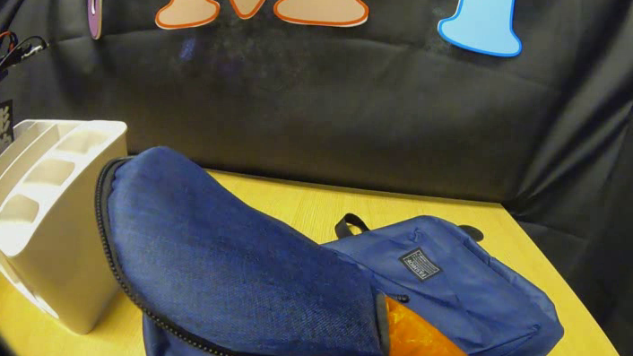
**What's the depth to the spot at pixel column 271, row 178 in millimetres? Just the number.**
616

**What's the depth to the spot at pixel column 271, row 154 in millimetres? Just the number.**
579

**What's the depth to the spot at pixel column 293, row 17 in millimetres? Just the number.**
426

